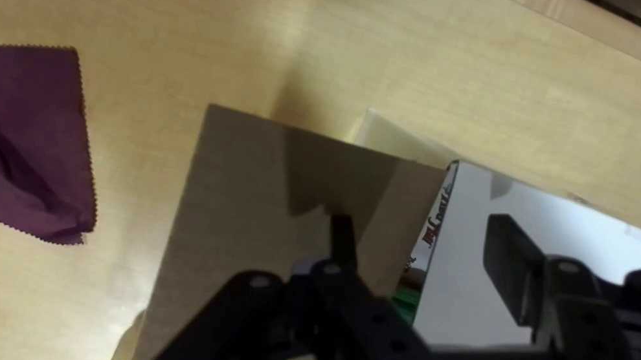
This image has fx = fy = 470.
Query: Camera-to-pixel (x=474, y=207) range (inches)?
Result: 9.0
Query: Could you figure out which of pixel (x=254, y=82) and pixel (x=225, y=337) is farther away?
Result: pixel (x=254, y=82)
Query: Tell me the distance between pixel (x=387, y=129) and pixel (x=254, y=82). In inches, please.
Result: 4.1
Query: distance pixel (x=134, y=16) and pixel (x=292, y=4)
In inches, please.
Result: 4.3
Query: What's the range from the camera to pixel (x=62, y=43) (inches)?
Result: 13.2
